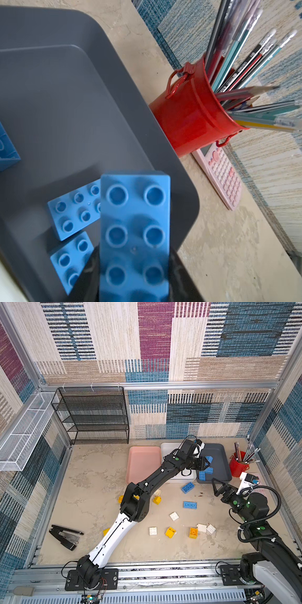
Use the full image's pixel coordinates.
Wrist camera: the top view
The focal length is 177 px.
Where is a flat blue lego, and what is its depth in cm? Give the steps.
Pixel: (134, 240)
Endpoints: (100, 243), (169, 244)
Apparent span = √((169 − 100)² + (244 − 243)²) = 69 px
Real span ≈ 3.2 cm
Distance = focal length × real span ÷ apparent span = 177 × 3.2 ÷ 69 = 8.2 cm
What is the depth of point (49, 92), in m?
0.198
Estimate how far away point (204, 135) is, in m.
0.208
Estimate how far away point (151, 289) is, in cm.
8.0
